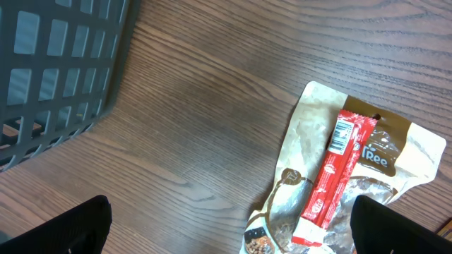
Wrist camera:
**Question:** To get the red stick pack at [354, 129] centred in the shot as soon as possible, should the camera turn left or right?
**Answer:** right

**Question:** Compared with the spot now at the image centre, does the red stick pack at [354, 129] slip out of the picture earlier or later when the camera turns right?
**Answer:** later

